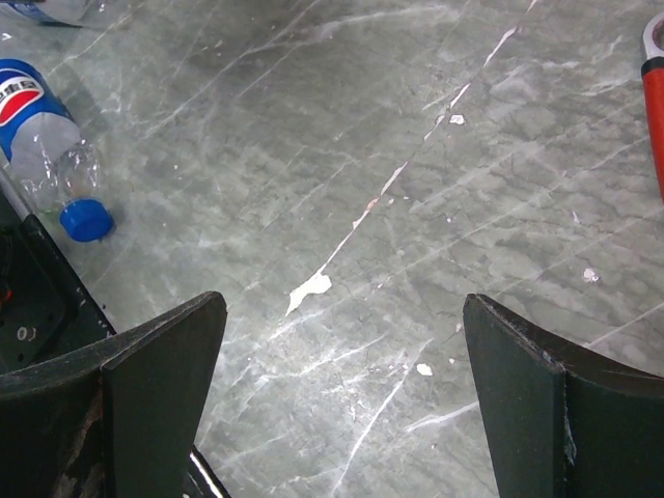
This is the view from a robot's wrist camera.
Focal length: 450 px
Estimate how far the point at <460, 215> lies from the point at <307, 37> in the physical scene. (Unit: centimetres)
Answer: 17.3 centimetres.
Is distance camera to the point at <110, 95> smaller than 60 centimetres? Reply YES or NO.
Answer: YES.
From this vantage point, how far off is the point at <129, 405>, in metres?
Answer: 0.091 metres.
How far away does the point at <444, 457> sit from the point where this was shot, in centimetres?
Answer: 22.1 centimetres.
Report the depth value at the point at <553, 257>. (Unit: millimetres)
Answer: 219 millimetres.
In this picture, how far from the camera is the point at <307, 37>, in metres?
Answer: 0.317 metres.
